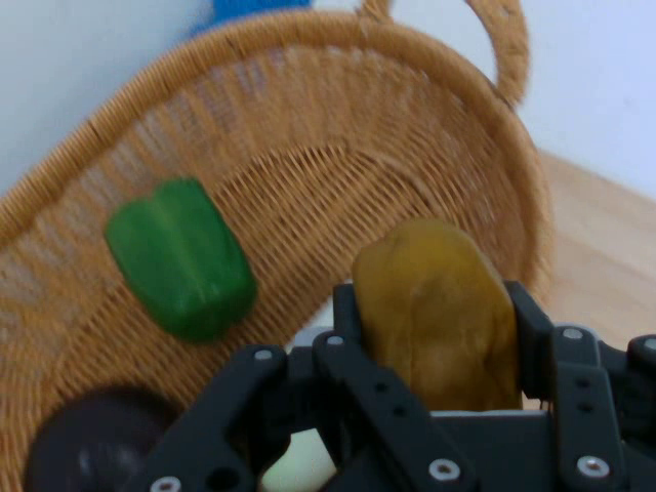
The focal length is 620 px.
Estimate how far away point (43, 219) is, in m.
0.349
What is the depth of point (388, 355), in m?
0.157
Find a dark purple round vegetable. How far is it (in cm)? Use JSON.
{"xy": [97, 445], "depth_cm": 28.6}
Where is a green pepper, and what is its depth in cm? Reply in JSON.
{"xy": [181, 256], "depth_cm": 31.7}
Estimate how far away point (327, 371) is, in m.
0.131
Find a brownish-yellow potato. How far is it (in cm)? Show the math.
Location: (437, 308)
Edge pixels: (362, 321), (514, 310)
Size in pixels = sqrt((514 - 362)^2 + (321 - 310)^2) = 152 px
Actual size: about 4.0 cm
Depth = focal length * actual size / size in pixels = 620 * 4.0 / 152 = 16.3 cm
